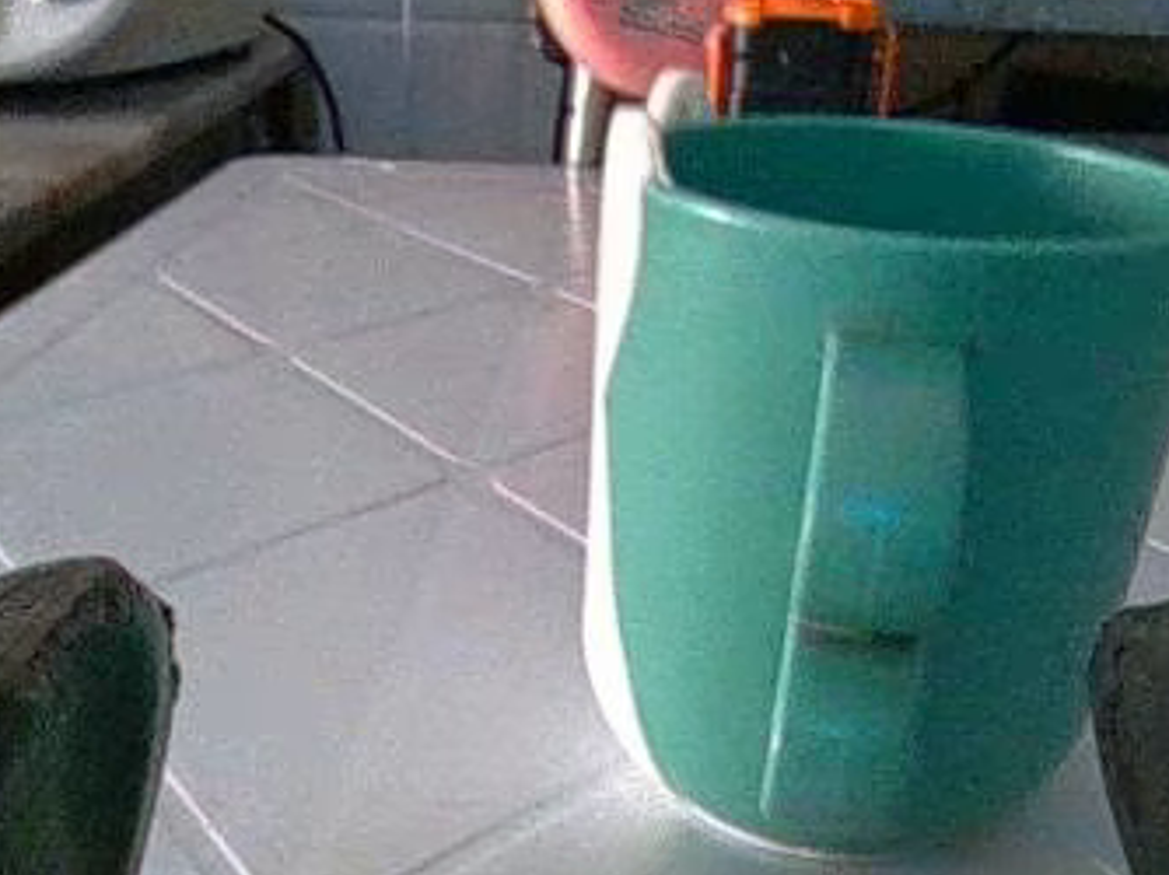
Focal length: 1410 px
Scanning the photo from top to bottom, which of the handle or the teal mug would you reach last?
Answer:
The handle
If this image loads line by line from the bottom up, which of the handle or the teal mug appears on screen first?
Answer:
The handle
